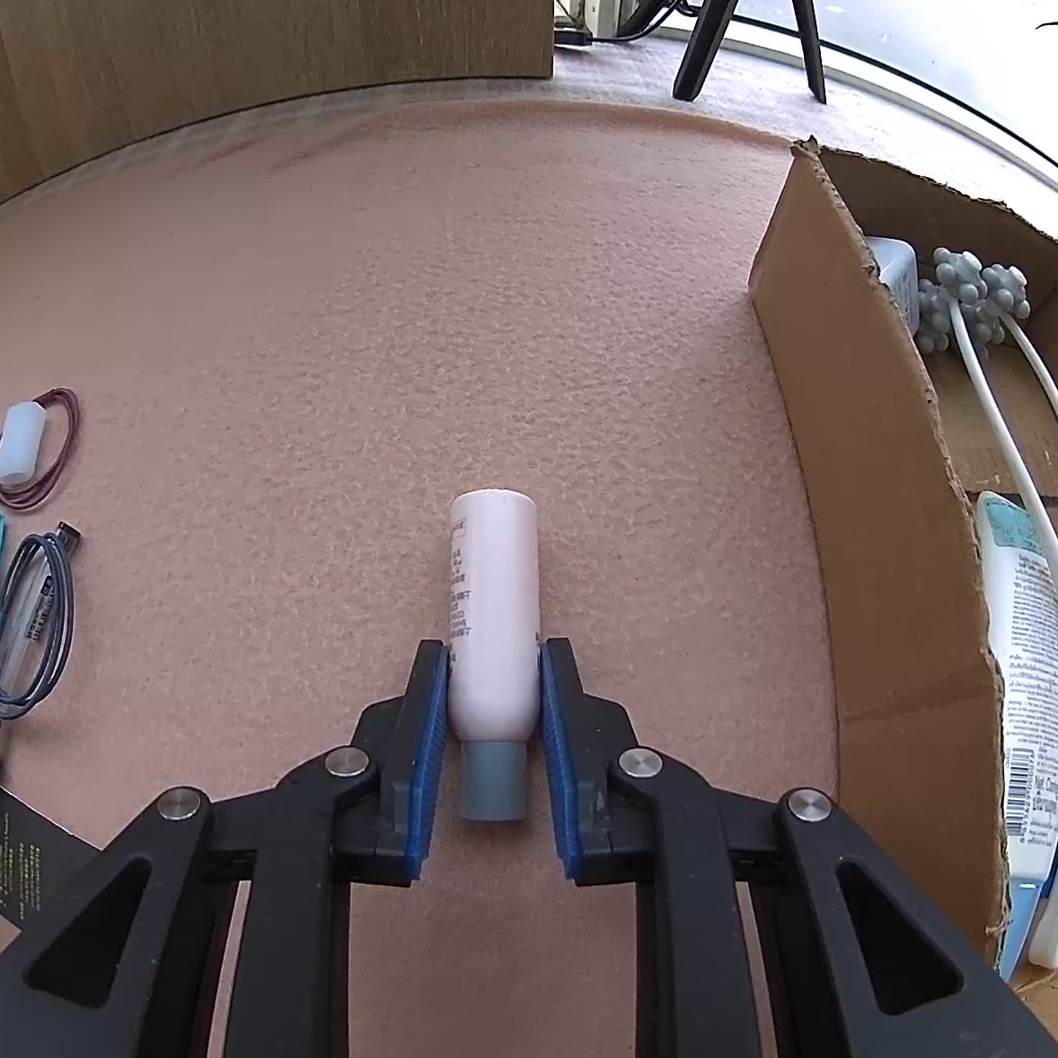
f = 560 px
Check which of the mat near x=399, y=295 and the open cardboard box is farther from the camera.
It would be the mat.
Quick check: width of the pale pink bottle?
0.7in, roughly.
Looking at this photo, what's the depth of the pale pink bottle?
Approximately 4.4in.
